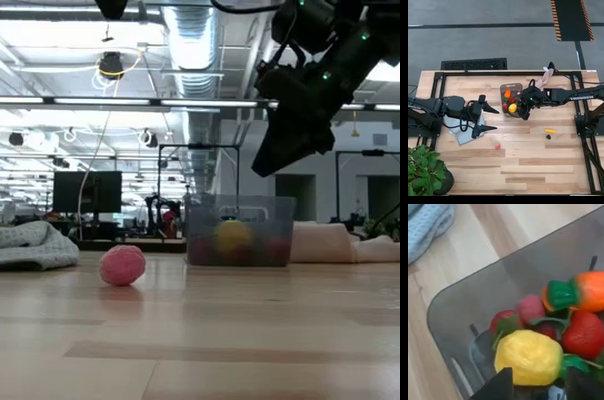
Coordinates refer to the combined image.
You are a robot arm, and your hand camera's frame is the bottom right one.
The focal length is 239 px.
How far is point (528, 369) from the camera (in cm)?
18.6
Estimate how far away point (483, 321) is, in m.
0.230
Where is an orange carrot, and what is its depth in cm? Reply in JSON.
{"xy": [597, 289], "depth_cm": 21.6}
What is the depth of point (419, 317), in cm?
25.6
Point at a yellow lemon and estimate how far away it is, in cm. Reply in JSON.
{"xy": [527, 357], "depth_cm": 18.7}
